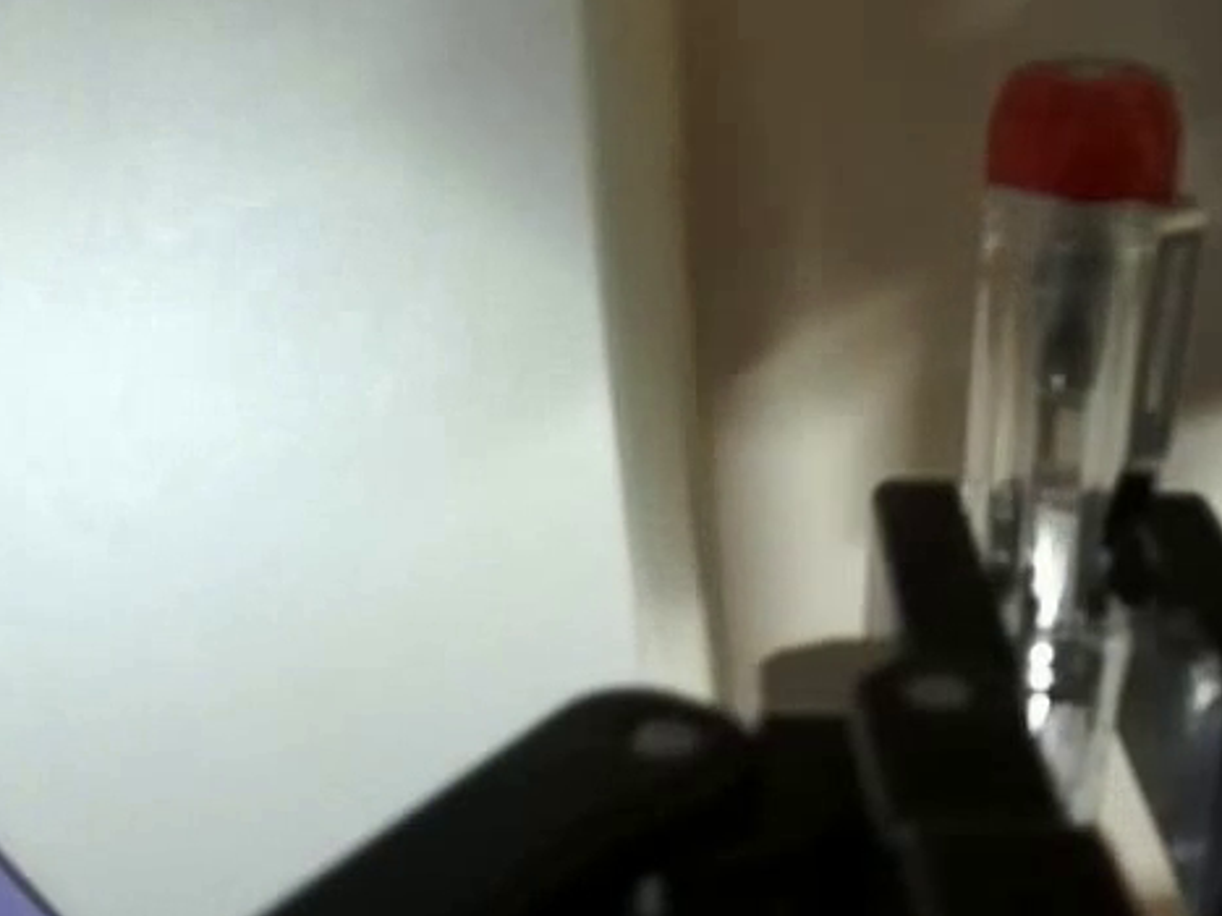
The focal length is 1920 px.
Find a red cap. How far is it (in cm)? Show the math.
Position in the image: (1084, 124)
Endpoints: (987, 132), (1178, 132)
Span in pixels = 1178 - 987 = 191 px
Actual span ≈ 1.5 cm
Depth = focal length · actual span / span in pixels = 1920 · 1.5 / 191 = 15.1 cm
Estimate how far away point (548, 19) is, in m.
0.174
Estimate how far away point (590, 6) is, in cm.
16.5
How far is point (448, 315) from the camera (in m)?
0.186
